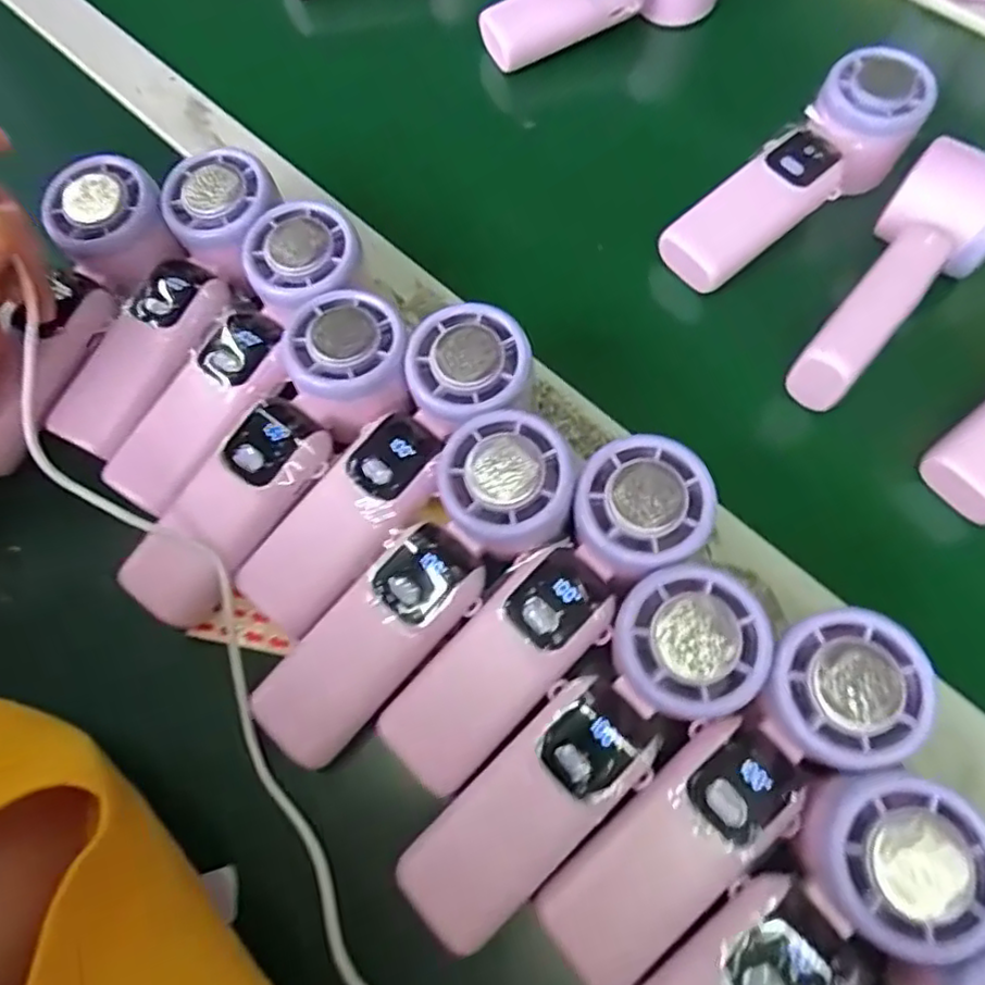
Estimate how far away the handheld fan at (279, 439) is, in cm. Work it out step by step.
Edges: (388, 303), (165, 624)
Real span ≈ 17.8 cm
Span in pixels = √((388 − 165)² + (624 − 303)²) = 391 px
Focal length ≈ 690 px
Depth = focal length × real span ÷ span in pixels = 690 × 17.8 ÷ 391 = 31.4 cm
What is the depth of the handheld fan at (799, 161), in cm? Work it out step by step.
Edges: (686, 286), (918, 58)
Real span ≈ 17.9 cm
Span in pixels = √((918 − 686)² + (286 − 58)²) = 325 px
Depth = focal length × real span ÷ span in pixels = 690 × 17.9 ÷ 325 = 38.0 cm
